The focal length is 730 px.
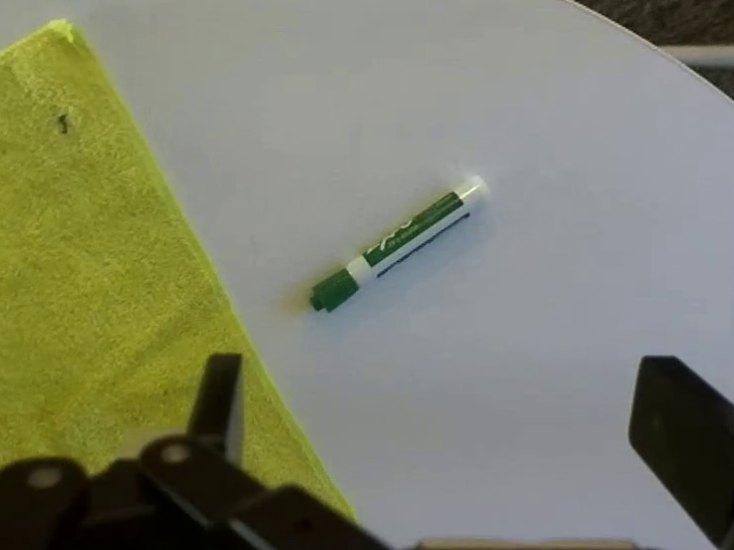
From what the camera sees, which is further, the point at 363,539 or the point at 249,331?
the point at 249,331

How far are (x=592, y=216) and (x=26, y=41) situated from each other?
33.3 centimetres

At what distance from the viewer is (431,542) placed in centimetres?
50.3

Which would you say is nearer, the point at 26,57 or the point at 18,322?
the point at 26,57

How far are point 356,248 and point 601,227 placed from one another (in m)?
0.152

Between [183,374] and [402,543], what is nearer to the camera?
[183,374]

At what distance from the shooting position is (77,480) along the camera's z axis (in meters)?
0.103

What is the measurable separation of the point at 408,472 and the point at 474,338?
10.1cm

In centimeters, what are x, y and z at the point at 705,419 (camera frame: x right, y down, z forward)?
(6.1, 2.6, 13.9)

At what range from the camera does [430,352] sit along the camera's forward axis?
1.498ft

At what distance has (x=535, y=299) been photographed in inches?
18.15

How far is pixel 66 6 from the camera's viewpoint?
0.359m

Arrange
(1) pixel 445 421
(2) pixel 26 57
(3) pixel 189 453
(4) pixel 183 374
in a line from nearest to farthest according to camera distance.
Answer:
(3) pixel 189 453 → (2) pixel 26 57 → (4) pixel 183 374 → (1) pixel 445 421

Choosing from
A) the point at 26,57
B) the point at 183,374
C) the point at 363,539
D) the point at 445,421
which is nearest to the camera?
the point at 363,539

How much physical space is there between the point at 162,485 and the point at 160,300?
31.8 centimetres

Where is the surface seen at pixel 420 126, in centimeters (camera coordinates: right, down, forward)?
(2.9, -8.4, 41.6)

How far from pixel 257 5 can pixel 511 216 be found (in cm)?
18.8

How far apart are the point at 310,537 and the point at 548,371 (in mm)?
409

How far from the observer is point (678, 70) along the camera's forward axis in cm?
44.2

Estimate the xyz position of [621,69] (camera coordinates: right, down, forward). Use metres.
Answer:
(0.145, -0.118, 0.434)

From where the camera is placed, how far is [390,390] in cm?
46.0

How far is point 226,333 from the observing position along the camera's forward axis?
0.427 meters

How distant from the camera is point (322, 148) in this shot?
0.408 metres
